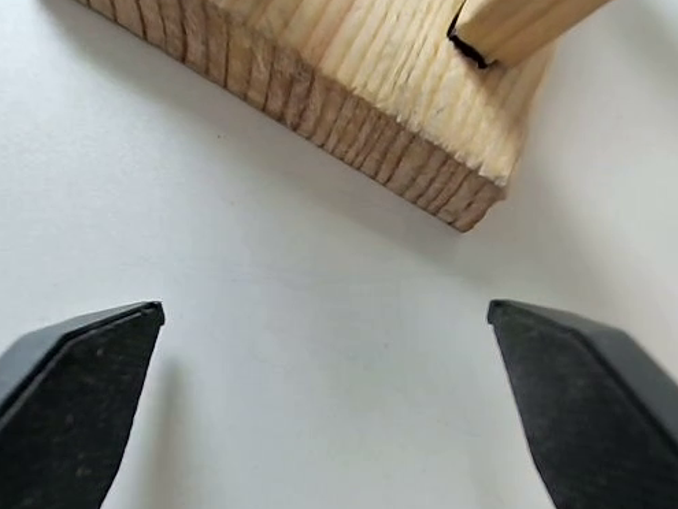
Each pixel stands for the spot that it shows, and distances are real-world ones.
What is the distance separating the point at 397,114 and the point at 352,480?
0.098 m

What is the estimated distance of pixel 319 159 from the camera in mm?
133

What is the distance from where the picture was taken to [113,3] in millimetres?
120

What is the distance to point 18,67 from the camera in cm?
11.5

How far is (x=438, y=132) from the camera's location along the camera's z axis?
0.117 meters

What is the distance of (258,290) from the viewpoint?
11.4cm

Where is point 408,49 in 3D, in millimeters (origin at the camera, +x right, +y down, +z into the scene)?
(20, -58, 123)

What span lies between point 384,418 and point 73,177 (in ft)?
0.342

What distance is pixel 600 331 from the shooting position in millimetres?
67

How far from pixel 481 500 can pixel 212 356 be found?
83 mm

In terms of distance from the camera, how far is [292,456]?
103 mm

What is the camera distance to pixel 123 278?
10.6 cm

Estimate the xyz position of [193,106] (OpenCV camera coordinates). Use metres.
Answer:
(-0.042, -0.043, 0.126)

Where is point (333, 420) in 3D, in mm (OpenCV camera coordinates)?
(-1, 45, 108)

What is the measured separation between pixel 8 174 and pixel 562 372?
132mm

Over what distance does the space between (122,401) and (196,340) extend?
28 mm

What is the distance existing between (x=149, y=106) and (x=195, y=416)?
0.283ft

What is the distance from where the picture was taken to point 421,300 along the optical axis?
0.417 feet
